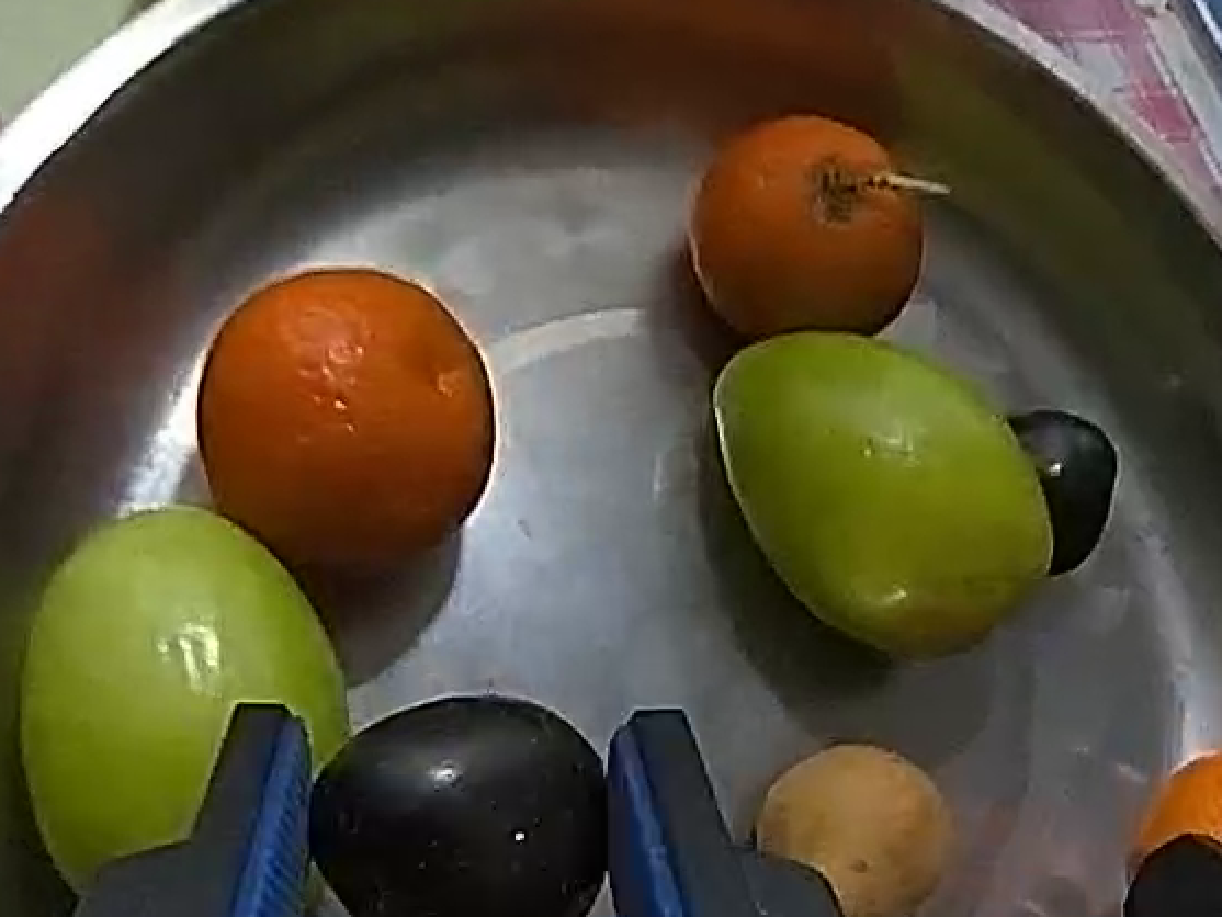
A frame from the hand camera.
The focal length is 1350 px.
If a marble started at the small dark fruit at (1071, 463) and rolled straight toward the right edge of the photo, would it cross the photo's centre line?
no
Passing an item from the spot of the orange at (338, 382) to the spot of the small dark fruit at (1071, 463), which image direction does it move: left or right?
right
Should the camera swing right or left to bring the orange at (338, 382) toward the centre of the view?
left
